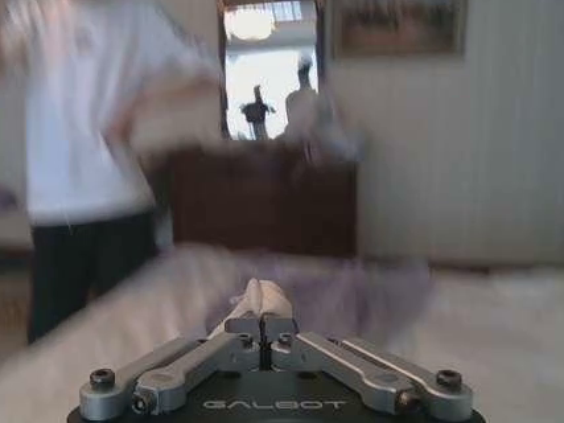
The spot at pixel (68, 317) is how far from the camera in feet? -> About 4.6 ft.
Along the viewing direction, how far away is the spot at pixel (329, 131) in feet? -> About 9.8 ft.
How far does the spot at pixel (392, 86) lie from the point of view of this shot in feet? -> About 10.9 ft.
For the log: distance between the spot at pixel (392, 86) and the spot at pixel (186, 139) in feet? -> About 4.5 ft.
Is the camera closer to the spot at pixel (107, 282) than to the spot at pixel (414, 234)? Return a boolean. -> True
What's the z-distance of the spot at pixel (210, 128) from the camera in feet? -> About 11.8 ft.
